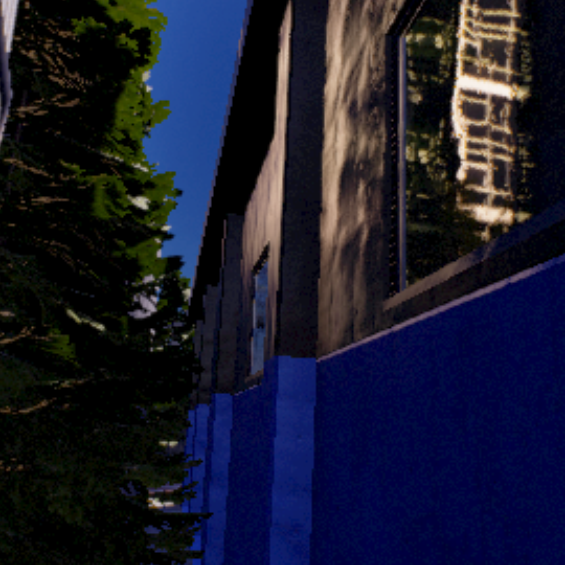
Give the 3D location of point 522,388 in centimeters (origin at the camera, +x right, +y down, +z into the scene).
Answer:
(115, 51, 349)

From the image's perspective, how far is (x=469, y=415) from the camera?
4.03 meters

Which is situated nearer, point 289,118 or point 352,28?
point 352,28

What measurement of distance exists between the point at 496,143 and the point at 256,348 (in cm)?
1099

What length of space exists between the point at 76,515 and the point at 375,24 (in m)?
6.51

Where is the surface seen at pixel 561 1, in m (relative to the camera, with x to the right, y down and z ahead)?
(1.42, -1.46, 3.63)

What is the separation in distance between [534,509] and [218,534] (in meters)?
15.0

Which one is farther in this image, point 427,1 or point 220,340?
point 220,340

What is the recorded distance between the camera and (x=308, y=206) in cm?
851

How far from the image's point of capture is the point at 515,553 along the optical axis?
3.44 m

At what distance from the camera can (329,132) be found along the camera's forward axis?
27.6 feet

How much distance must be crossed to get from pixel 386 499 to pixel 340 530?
55.7 inches

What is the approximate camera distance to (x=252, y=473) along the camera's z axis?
42.3 ft

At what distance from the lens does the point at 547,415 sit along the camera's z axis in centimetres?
326

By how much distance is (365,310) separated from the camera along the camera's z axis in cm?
626

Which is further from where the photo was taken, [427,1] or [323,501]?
[323,501]

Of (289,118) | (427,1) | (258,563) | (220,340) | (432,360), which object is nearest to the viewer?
(432,360)

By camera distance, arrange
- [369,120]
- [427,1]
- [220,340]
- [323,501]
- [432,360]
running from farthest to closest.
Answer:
[220,340] > [323,501] > [369,120] > [427,1] > [432,360]

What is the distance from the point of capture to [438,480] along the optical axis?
4.39 m

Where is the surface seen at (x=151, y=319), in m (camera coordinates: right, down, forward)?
(-2.89, 0.78, 14.25)

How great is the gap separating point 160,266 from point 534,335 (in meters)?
12.6

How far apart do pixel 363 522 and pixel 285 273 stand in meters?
3.30

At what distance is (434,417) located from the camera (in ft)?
14.9
